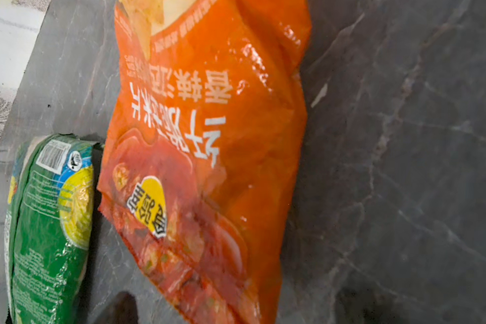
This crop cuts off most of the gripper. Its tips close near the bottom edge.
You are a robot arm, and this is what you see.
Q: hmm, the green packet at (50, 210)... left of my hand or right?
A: Left.
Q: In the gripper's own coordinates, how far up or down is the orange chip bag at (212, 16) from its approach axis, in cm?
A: Up 6.9 cm.
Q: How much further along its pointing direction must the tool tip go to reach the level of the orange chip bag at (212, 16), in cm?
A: 3.5 cm.
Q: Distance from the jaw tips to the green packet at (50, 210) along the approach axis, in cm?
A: 10.0 cm.
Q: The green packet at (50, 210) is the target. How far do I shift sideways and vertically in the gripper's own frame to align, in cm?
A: Left 11.0 cm, down 5.2 cm.
